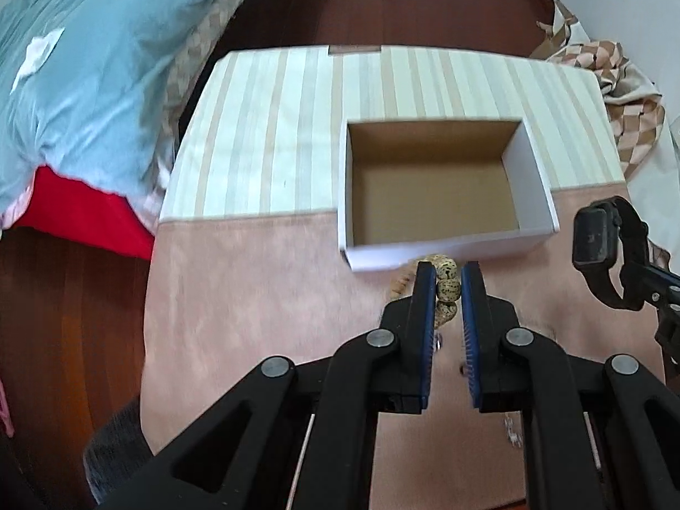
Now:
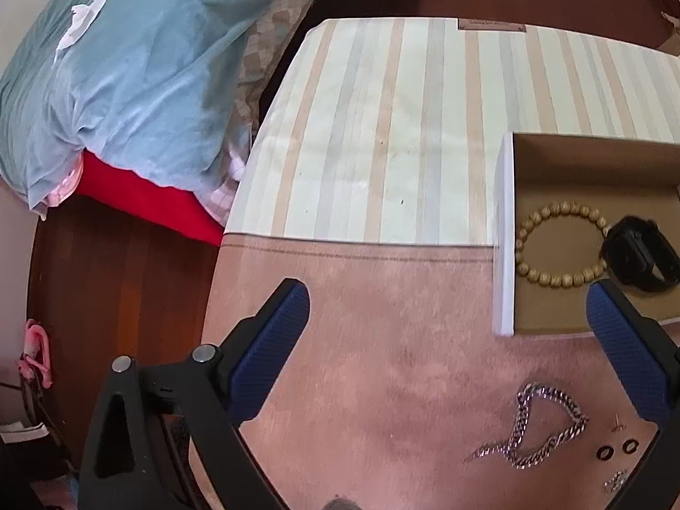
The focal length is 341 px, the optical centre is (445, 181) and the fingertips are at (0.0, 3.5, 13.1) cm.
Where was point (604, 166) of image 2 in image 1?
[427, 142]
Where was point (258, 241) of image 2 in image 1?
[184, 222]
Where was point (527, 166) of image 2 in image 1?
[368, 148]
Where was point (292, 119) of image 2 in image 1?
[206, 131]
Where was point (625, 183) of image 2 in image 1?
[457, 157]
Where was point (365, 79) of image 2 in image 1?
[258, 96]
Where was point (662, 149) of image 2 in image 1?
[472, 124]
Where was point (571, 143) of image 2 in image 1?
[395, 126]
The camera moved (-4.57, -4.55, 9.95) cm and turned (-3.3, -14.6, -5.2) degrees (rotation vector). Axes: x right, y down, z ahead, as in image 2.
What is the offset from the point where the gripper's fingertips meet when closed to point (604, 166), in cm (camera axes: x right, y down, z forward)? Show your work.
In image 1: (427, 142)
Lens distortion: too large to triangulate
Depth ≈ 23.1 cm
Right of the camera ≈ 11.6 cm
Down from the camera ≈ -1.1 cm
Offset = (right, down, depth) - fingertips = (11.6, -1.1, 23.1) - (0.0, 3.5, 13.1) = (11.6, -4.6, 10.0) cm
Is that point where the fingertips would close? no
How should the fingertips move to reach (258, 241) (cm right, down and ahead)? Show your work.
In image 1: (184, 222)
Lens distortion: large, but it mostly cancels out here
With the camera's turn undone = (184, 222) rotated by (3.3, 14.6, 5.2) degrees = (301, 181)
Shift in y = 181 - 241 = -60 px
Pixels from centre = 181 - 181 = 0 px
Depth = (focal length · move down - pixels from centre · move ahead) / shift = (341 · (-4.55) - 0 · 9.95) / (-60) = (-1551.55 - 0) / (-60) = -1551.55 / (-60) = 25.9 cm
Right of the camera ≈ -16.2 cm
Down from the camera ≈ 5.1 cm
Offset = (right, down, depth) - fingertips = (-16.2, 5.1, 25.9) - (0.0, 3.5, 13.1) = (-16.2, 1.6, 12.8) cm
Is that point where the fingertips would close? no
